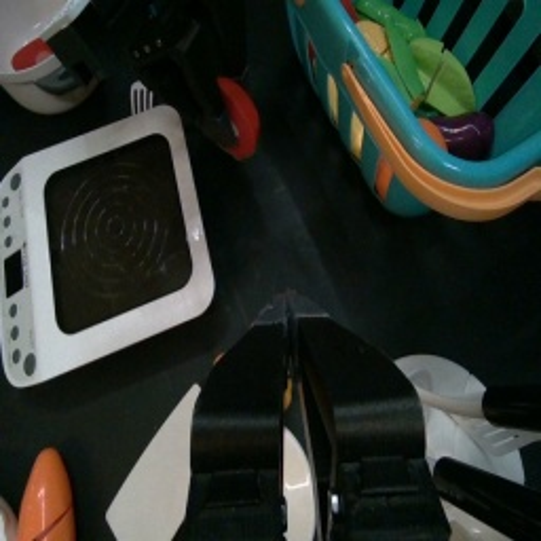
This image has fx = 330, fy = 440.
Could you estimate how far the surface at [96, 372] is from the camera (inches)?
Depth: 11.0 inches.
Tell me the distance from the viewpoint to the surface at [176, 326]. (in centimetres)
28.7 centimetres.
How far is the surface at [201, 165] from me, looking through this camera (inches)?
12.9 inches from the camera.
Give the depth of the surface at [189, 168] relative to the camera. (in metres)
Estimated at 0.300 metres.
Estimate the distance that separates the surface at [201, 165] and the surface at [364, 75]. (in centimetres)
Roughly 17.9 centimetres.
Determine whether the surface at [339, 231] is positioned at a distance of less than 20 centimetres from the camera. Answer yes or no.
No.
